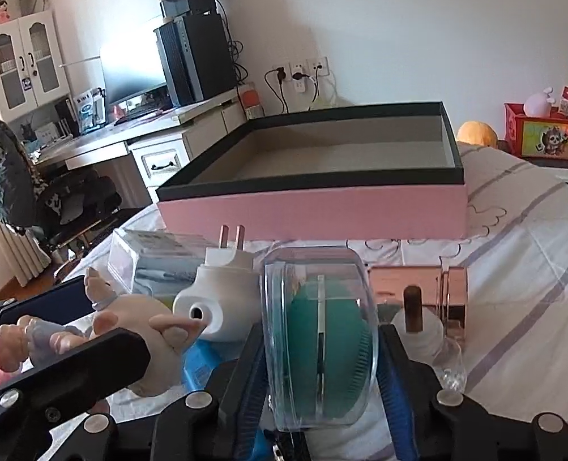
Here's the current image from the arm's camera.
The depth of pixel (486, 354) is 5.9 in.
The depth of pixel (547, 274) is 7.1 in.
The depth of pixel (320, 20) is 49.2 in.
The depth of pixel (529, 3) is 34.1 in.
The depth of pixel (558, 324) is 5.8 in.
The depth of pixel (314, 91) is 55.6 in.
